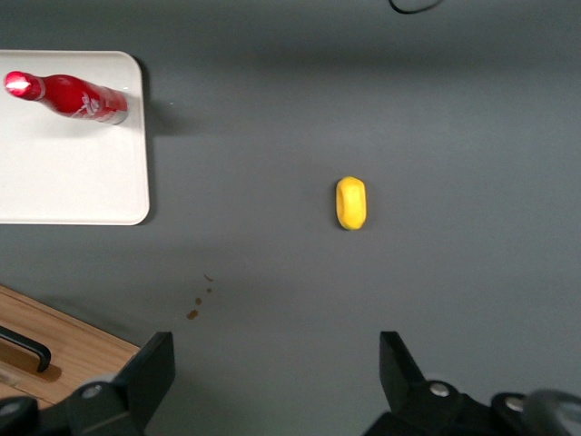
From the wrist camera, does the red cap located at (23, 85) show up left or right of the gripper?
=> Left
how far ahead of the gripper tips is the bottle located at (73, 97) along its axis
A rough figure will do. Don't use digits.
=> Twenty-nine centimetres
Relative to my fingertips, how far to the side is the bottle located at (73, 97)? A rough figure will do. Don't use digits.
=> Left: twenty-six centimetres
